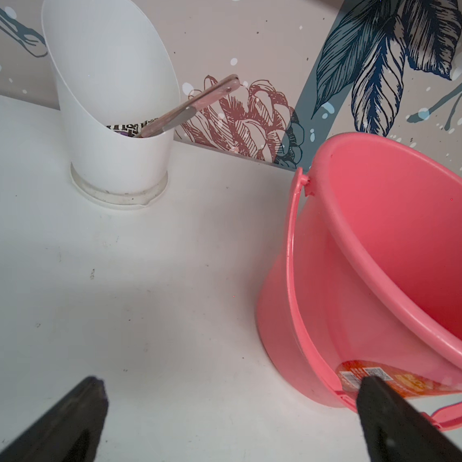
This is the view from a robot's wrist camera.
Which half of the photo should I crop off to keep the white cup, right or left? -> right
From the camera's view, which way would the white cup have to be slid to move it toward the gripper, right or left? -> right
